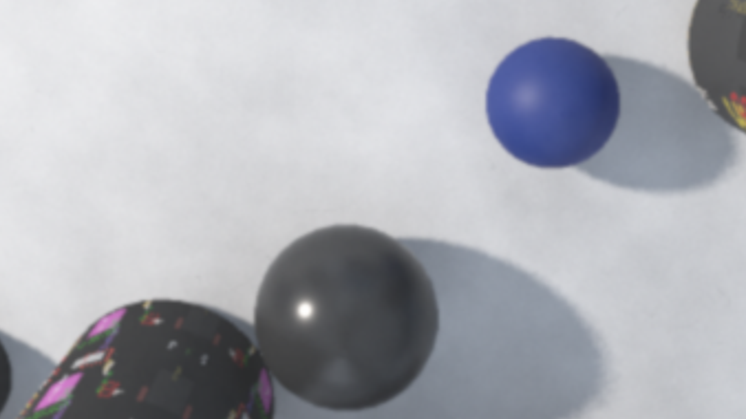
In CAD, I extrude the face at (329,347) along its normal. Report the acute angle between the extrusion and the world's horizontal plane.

82°

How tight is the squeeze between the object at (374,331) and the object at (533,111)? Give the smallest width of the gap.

4.2 cm

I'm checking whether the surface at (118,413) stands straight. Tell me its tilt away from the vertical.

0°

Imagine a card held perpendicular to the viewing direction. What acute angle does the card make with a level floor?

15°

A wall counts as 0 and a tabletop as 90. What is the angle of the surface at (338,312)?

66°

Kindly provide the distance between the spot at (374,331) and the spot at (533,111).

7.7 cm

